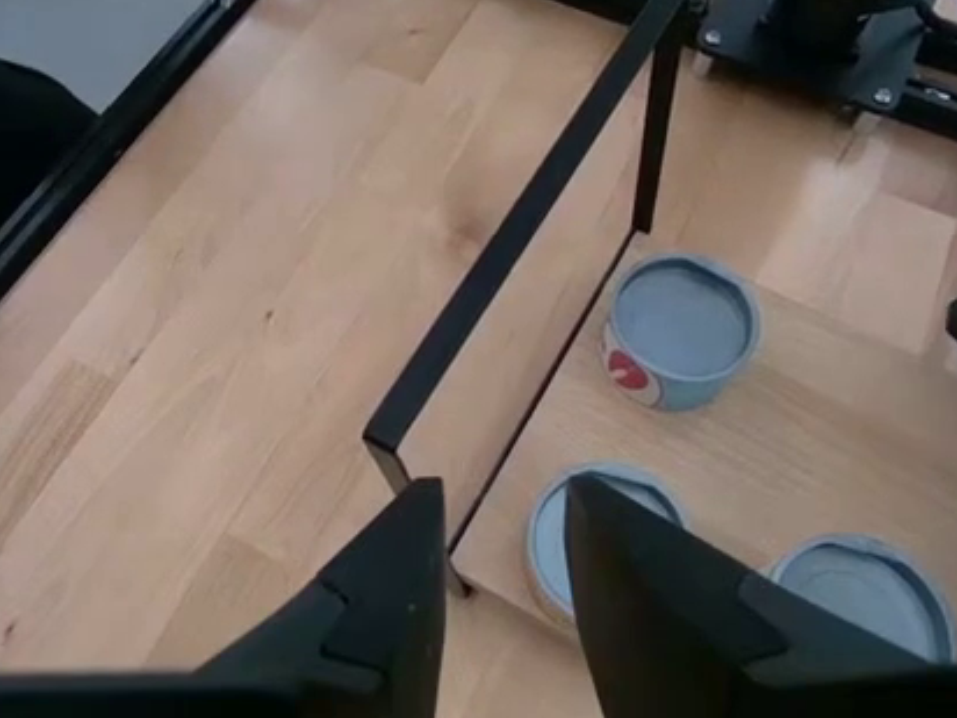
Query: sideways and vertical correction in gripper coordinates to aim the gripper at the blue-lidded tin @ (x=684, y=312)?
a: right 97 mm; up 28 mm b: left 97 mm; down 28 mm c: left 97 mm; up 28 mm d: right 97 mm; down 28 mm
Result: d
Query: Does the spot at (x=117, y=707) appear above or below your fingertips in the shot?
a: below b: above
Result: a
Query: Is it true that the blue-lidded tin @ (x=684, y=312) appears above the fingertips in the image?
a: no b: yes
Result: b
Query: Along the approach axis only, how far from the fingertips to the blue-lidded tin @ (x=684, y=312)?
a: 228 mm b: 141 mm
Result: a
